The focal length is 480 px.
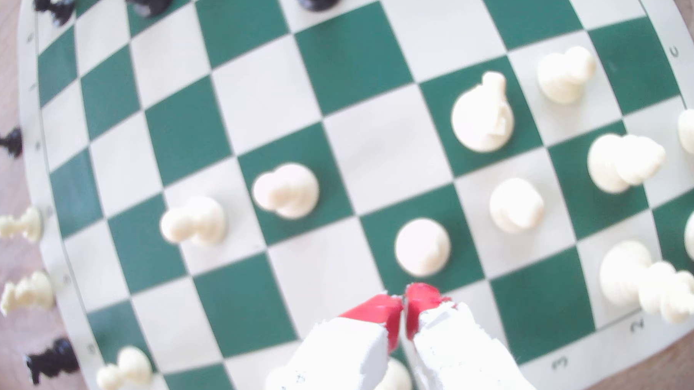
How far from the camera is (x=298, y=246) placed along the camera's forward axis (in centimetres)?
17.6

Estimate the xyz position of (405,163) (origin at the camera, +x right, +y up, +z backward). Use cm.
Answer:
(2.1, 1.2, -16.9)

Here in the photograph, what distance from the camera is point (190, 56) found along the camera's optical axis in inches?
7.23

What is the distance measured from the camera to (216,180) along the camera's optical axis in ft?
0.597

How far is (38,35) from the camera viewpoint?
0.205 metres

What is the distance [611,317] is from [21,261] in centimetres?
30.1

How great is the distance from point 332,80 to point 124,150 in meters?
0.099

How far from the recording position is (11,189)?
0.209 metres

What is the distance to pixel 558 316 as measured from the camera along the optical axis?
15.9cm

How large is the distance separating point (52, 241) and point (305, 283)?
0.468 feet

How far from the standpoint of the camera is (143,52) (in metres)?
0.188

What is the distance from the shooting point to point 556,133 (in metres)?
0.159

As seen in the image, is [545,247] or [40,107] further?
[40,107]

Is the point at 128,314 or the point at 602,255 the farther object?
the point at 128,314

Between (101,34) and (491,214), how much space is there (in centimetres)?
20.0

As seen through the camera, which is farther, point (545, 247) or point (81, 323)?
point (81, 323)

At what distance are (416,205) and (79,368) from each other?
0.640ft

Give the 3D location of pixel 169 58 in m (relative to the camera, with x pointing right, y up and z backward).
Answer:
(-0.078, 0.060, -0.186)

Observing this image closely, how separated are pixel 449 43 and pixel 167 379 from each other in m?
0.187

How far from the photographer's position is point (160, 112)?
186 millimetres

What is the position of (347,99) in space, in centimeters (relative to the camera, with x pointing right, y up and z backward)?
(0.0, 3.5, -17.3)
